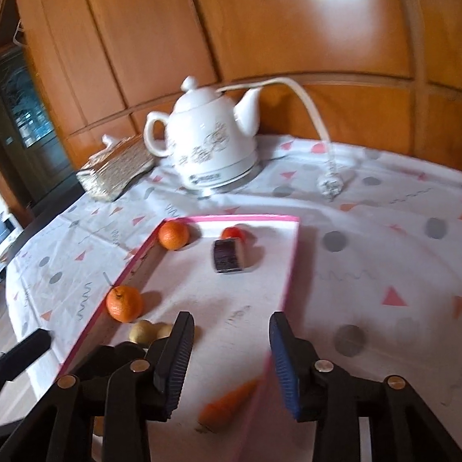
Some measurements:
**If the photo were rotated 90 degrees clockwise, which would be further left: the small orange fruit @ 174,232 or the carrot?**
The carrot.

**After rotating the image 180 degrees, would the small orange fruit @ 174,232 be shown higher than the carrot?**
No.

